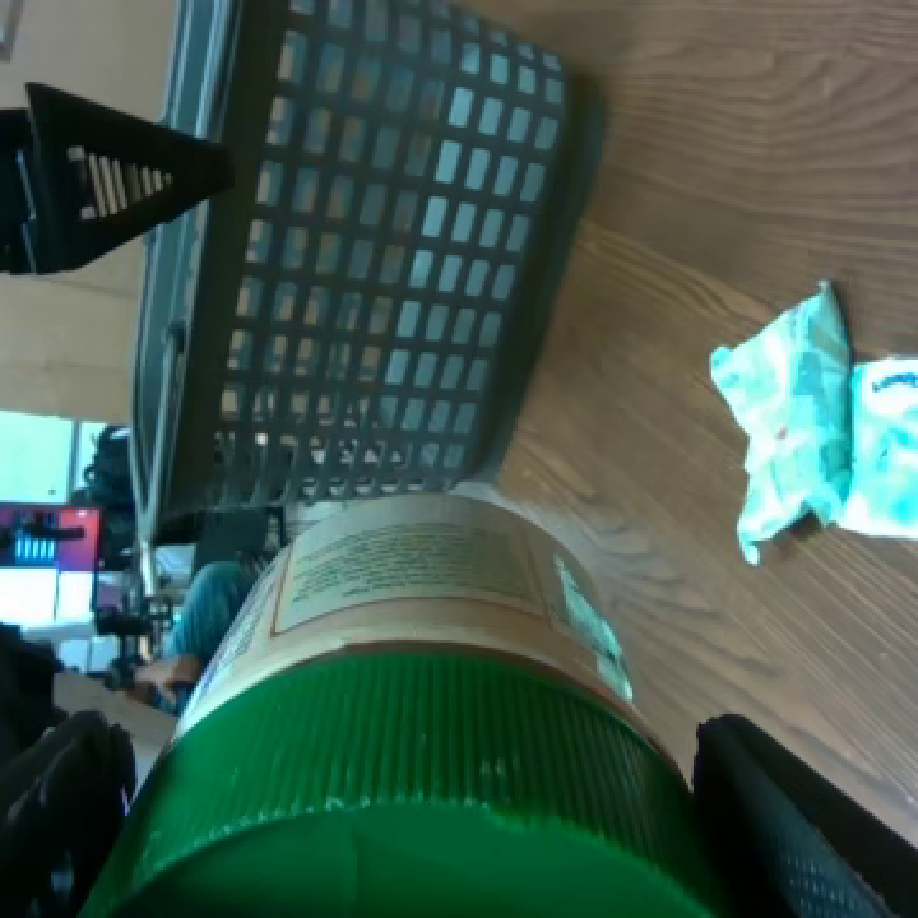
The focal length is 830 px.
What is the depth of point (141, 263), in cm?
90.6
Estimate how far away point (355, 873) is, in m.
0.065
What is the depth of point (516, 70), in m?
0.544
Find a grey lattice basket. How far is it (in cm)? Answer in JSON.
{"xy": [350, 289], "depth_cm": 55.6}
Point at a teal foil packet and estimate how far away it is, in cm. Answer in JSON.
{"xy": [906, 386], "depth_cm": 33.6}
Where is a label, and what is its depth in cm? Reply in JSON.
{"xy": [424, 569], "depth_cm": 9.9}
